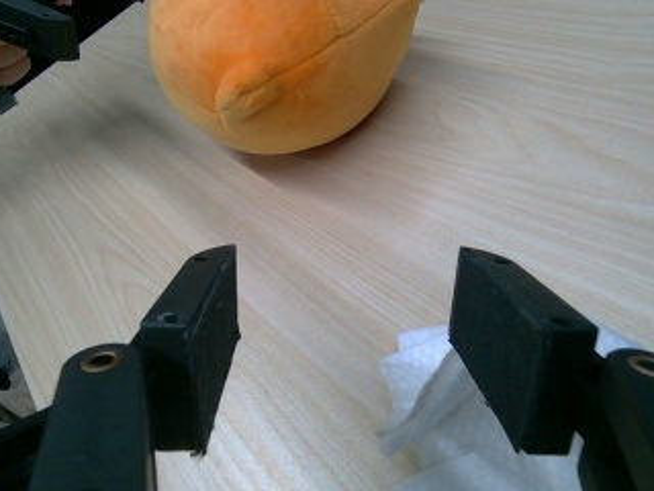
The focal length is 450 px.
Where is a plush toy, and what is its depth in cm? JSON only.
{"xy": [276, 68], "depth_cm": 18.2}
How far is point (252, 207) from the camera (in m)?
0.24
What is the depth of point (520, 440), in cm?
7.4
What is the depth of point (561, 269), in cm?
15.9
